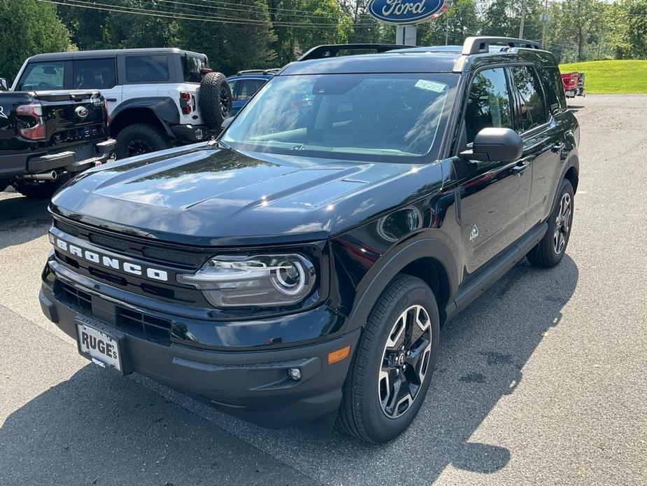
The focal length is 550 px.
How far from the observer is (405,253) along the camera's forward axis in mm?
2512

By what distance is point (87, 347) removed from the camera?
99.4 inches

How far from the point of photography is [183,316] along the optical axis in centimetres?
219

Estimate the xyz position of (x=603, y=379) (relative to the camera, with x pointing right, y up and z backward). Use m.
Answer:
(1.66, -0.81, -3.27)

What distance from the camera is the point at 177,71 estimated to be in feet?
29.8

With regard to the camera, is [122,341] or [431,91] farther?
[431,91]

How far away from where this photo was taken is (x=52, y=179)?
6312 millimetres

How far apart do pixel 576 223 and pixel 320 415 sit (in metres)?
5.33

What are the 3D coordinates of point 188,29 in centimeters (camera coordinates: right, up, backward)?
(-1085, 1712, -4434)

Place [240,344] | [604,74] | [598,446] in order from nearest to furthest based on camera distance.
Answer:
[240,344] < [598,446] < [604,74]

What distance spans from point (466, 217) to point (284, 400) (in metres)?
1.54

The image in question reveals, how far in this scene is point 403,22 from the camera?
16.6m

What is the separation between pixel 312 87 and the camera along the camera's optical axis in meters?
3.69

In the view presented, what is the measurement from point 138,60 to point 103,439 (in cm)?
775

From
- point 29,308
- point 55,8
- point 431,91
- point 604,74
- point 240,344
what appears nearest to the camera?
point 240,344

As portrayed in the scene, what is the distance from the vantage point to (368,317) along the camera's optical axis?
7.92 feet

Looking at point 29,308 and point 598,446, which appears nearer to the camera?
point 598,446

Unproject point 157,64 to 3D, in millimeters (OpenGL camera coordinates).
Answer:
(-2742, 2944, -9086)

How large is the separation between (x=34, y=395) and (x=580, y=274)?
438cm

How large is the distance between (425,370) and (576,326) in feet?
5.44

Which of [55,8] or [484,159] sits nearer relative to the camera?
[484,159]

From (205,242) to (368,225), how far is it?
676 millimetres

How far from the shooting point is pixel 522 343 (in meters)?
3.72
